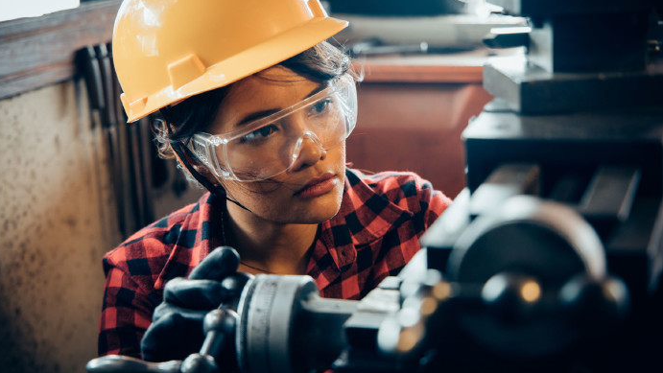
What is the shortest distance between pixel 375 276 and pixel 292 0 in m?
0.66

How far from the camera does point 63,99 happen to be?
8.16ft

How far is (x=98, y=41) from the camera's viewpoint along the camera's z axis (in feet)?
8.75

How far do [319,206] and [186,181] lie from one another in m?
1.93

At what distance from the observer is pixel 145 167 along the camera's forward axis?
290 cm

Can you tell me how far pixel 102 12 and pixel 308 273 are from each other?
1568 millimetres

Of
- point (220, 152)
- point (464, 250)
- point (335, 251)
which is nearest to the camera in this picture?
point (464, 250)

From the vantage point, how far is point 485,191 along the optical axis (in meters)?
0.70

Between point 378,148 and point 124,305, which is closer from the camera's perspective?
point 124,305

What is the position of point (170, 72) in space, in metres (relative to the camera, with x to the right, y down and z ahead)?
(-0.32, -0.23, 1.43)

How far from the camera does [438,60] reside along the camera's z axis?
3040 mm

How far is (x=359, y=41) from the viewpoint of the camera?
3.52m

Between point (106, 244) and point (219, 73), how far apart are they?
1551 millimetres

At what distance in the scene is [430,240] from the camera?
0.68 m

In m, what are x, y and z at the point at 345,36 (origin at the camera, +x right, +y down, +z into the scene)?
(0.07, -0.73, 3.53)

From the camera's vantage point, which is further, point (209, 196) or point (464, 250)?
point (209, 196)

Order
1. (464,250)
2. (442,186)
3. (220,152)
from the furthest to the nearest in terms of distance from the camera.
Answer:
(442,186), (220,152), (464,250)

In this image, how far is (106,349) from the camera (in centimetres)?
159

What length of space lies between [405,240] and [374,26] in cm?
204

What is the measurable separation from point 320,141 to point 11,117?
4.28ft

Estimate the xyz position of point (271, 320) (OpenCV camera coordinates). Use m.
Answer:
(-0.06, 0.13, 0.68)

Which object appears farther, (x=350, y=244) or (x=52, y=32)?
(x=52, y=32)

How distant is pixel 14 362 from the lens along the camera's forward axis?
2265 mm
